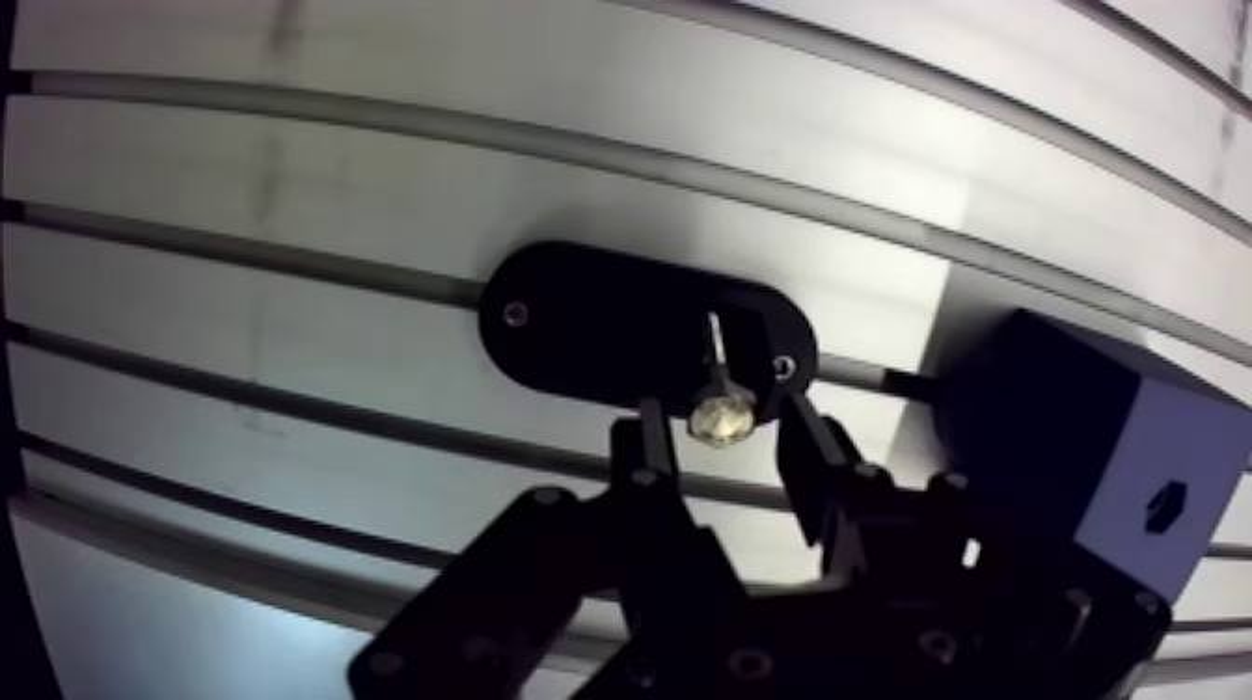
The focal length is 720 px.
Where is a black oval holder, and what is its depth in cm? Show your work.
Pixel: (593, 311)
Edges: (479, 300), (814, 372)
Span in the image = sqrt((814 - 479)**2 + (372 - 300)**2) = 343 px
True span ~ 10.4 cm
Depth = focal length * true span / span in the image = 720 * 10.4 / 343 = 21.8 cm
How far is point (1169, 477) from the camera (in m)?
0.16
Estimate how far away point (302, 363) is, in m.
0.22
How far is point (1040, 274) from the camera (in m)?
0.22
